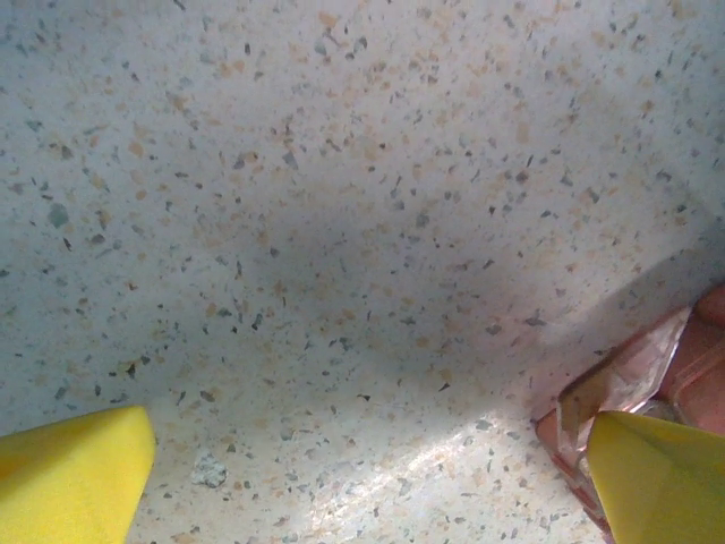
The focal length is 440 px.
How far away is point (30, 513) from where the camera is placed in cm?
6.3

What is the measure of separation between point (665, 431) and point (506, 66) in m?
0.089

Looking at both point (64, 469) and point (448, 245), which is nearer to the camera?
point (64, 469)

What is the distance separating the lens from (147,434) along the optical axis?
9.5 cm

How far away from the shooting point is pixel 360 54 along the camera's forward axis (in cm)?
10.6

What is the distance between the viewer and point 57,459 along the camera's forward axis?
0.068m

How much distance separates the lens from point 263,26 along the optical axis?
0.337ft

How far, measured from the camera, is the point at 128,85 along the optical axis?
3.93 inches

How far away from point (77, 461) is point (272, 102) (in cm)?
8.2

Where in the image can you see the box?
[634, 368]

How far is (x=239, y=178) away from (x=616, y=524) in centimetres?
10.8

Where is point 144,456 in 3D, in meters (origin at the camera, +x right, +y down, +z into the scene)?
(-0.046, 0.039, 0.093)

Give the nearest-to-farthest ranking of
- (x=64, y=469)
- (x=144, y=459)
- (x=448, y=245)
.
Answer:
(x=64, y=469)
(x=144, y=459)
(x=448, y=245)

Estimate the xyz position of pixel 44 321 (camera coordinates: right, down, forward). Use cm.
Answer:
(-7.4, 1.2, 10.2)

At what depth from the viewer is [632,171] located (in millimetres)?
119

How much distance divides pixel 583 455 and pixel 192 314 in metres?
0.104

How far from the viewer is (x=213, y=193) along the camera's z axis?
0.105 meters

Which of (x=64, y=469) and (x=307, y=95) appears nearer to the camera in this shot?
(x=64, y=469)
